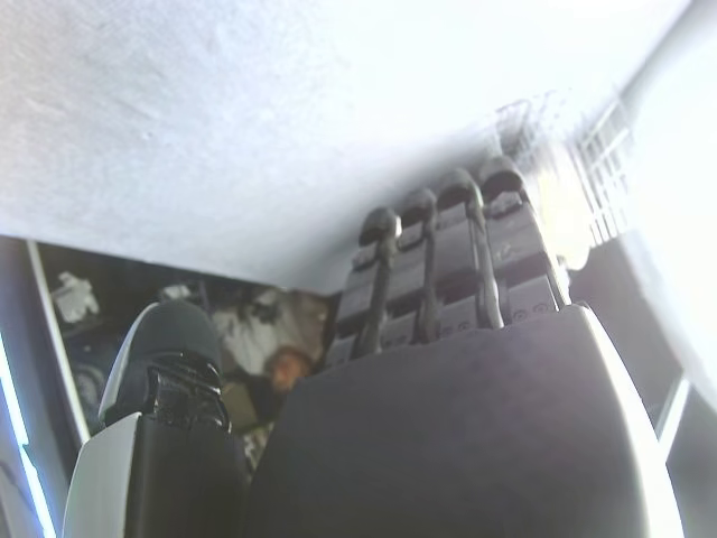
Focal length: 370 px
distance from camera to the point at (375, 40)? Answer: I'd say 0.24m.
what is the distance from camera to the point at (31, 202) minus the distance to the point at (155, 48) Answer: It's 0.06m farther away.
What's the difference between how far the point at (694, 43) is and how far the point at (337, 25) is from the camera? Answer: Just about 0.15m.
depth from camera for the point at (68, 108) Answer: It's roughly 0.19m from the lens.
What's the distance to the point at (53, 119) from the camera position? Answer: Approximately 0.19m.
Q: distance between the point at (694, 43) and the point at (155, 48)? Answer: It's about 0.48m.
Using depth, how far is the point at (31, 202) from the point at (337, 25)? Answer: My estimate is 0.23m.
